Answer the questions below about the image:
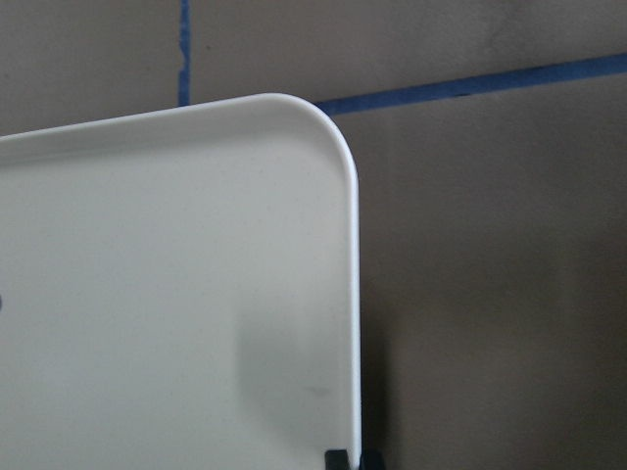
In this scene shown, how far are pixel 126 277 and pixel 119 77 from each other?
0.684 ft

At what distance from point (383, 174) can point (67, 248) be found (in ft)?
0.583

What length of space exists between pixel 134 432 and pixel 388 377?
0.440 ft

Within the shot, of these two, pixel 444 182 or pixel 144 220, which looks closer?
pixel 144 220

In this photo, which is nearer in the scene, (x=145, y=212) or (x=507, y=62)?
(x=145, y=212)

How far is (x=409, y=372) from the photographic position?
0.828 feet

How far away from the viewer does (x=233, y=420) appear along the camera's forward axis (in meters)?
0.210

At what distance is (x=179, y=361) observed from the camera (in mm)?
210

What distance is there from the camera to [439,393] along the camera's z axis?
9.69 inches

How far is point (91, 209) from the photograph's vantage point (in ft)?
0.786

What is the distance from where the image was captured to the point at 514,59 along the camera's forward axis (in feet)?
0.816

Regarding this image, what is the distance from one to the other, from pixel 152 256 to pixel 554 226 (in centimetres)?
20.2

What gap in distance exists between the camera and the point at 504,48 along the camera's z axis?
251 millimetres

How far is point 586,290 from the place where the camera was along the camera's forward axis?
226 mm

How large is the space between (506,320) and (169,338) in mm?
170

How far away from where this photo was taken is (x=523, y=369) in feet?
0.763

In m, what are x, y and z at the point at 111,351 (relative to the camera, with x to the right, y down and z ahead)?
(-0.099, 0.057, 0.221)

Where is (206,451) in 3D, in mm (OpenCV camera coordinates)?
(-50, 100, 207)

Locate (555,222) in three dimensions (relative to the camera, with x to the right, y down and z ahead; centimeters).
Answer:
(12.4, -0.6, 23.4)

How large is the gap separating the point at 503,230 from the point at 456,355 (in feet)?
0.237

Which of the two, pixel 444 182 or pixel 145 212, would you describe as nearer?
pixel 145 212
